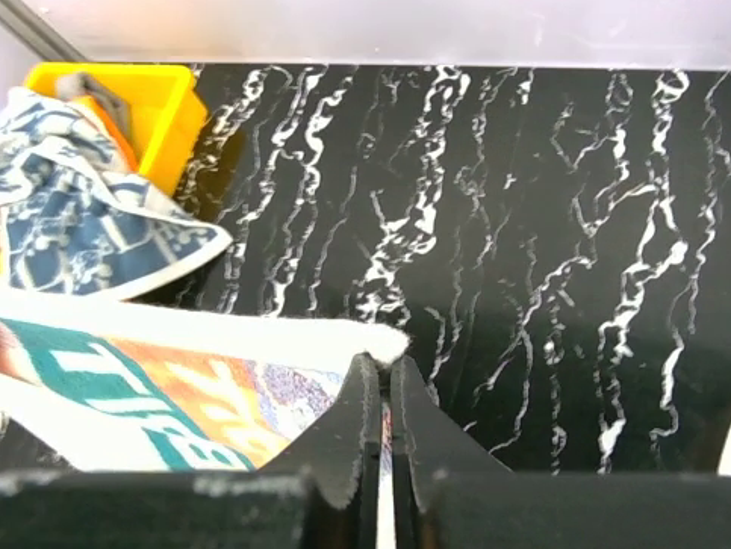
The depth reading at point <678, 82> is 21.0 inches.
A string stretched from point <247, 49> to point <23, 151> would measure 10.7 inches.
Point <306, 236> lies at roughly 23.8 inches from the camera.
